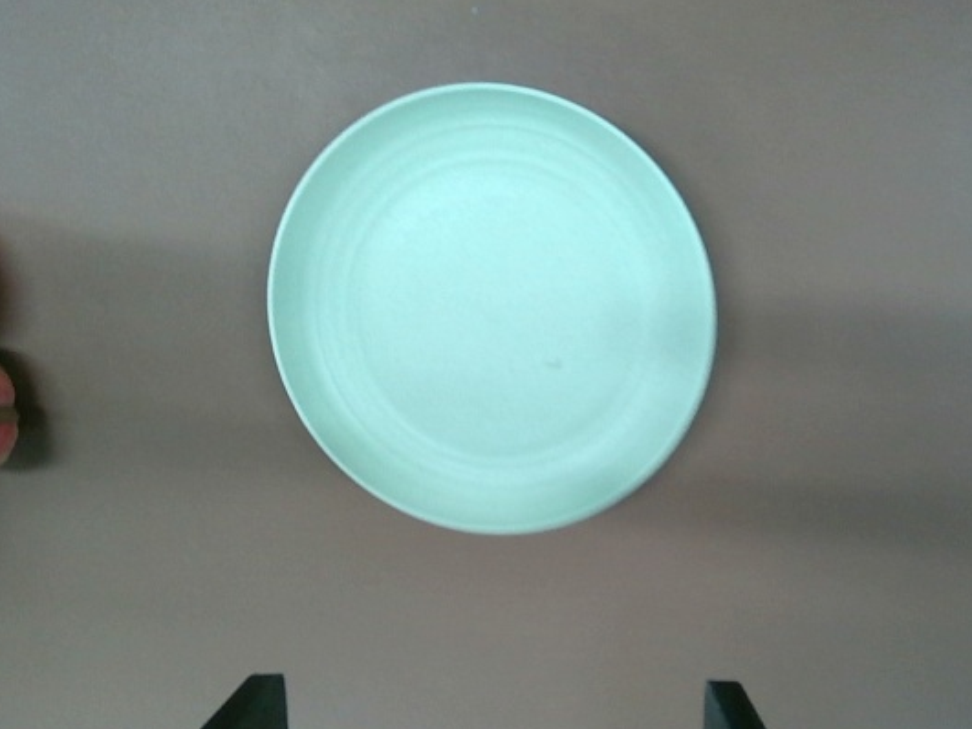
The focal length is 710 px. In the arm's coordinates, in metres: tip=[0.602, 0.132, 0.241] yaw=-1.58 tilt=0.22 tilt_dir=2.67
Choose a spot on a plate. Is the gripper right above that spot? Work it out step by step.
Plate: at (489, 304)
Going straight down, the gripper lands at: (566, 412)
Gap right in the picture ≈ -0.040 m
Gap up in the picture ≈ 0.058 m
Picture right, in the arm's axes = (cos(yaw), sin(yaw)) = (cos(-1.58), sin(-1.58)) = (-0.009, -1.000)
Picture up, in the arm's axes = (-sin(yaw), cos(yaw)) = (1.000, -0.009)
Move = gap right × picture right + gap up × picture up = -0.040 × (-0.009, -1.000) + 0.058 × (1.000, -0.009) = (0.058, 0.039) m
New position = tip + move = (0.602, 0.132) + (0.058, 0.039) = (0.660, 0.171) m
Length of the move = √(0.058² + 0.039²) = 0.070 m
Lined up (within 0.02 m)? 0.070 ≥ 0.02, so no
